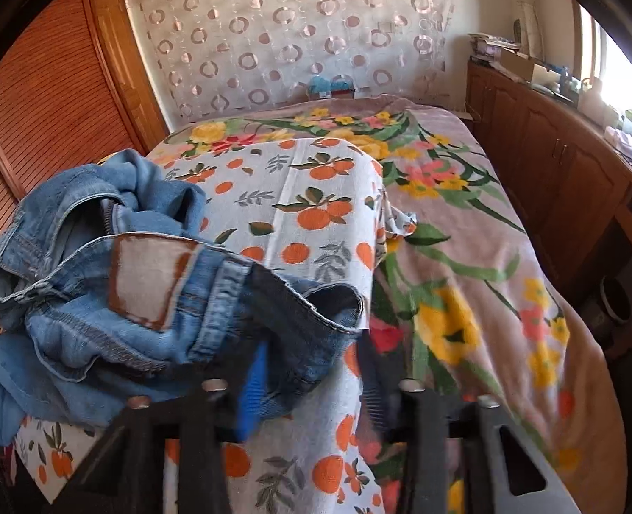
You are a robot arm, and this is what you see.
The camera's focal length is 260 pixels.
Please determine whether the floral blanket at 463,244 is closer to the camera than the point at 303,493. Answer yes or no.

no

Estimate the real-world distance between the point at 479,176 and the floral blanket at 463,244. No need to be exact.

13 inches

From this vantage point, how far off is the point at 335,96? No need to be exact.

59 inches

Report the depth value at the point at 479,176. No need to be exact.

25 inches

